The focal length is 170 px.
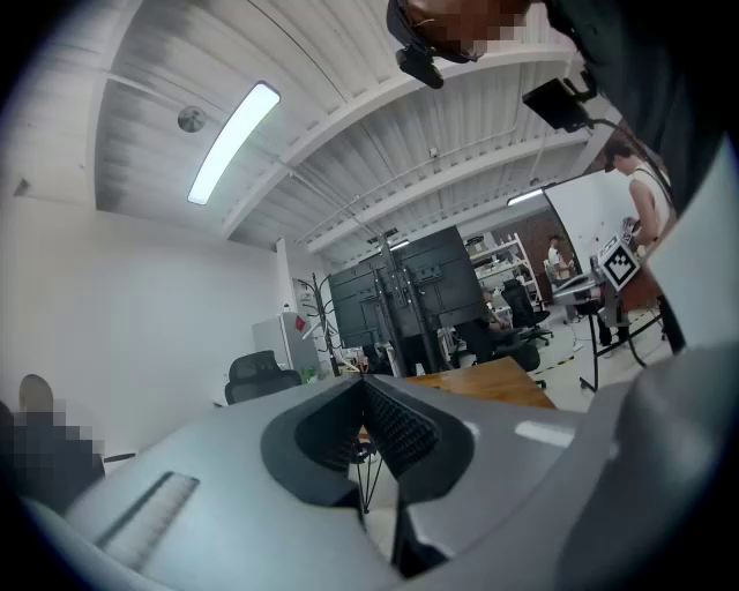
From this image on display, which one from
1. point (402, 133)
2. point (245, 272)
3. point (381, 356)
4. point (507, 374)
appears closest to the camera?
point (507, 374)

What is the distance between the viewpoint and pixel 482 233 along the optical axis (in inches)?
131.98

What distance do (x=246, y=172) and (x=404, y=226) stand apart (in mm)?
2893

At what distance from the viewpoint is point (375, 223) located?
121.84 inches

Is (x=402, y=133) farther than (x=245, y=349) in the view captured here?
No

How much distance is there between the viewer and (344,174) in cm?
185.4

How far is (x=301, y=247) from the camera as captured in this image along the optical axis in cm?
301.9

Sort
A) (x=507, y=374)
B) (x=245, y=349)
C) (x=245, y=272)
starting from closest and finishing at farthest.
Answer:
(x=507, y=374), (x=245, y=349), (x=245, y=272)

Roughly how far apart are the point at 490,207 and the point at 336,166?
10.486ft

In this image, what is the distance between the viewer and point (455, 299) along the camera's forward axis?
1.118m

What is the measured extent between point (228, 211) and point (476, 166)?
3.355m

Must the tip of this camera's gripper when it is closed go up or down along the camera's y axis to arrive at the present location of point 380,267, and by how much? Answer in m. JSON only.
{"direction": "up", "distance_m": 0.271}

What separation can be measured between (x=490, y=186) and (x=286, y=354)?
4154 mm

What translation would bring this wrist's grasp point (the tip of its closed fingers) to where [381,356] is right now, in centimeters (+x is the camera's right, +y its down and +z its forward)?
(30.2, 112.0, 304.6)

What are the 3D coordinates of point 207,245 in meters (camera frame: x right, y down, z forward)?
(-1.979, -0.612, 1.701)

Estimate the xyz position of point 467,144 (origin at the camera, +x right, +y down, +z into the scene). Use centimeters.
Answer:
(128.6, -188.7, 160.8)

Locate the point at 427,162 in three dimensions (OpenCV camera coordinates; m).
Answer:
(0.801, -1.689, 1.845)

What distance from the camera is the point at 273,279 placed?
250.6 centimetres

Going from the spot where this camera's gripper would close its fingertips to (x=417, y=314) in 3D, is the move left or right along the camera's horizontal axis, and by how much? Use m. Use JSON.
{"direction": "right", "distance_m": 0.335}

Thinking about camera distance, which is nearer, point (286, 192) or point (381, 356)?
point (286, 192)

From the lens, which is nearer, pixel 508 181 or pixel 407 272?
pixel 407 272

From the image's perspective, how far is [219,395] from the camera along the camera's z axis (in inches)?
52.73

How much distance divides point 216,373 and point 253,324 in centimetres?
71.3

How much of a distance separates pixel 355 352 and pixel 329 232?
6.714ft

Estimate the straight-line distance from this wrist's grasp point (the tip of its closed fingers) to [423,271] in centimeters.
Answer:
113.4

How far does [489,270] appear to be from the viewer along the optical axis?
298.5 centimetres

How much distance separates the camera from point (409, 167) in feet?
6.357
